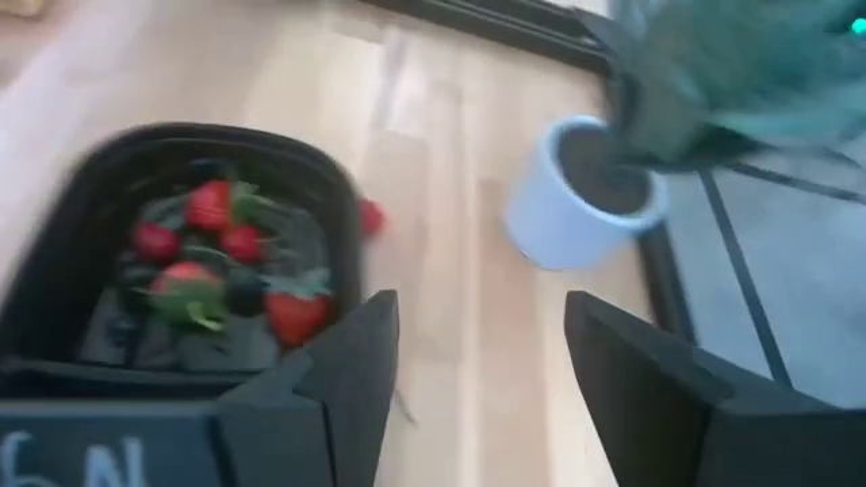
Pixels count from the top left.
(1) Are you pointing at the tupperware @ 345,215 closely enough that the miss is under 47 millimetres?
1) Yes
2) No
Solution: 2
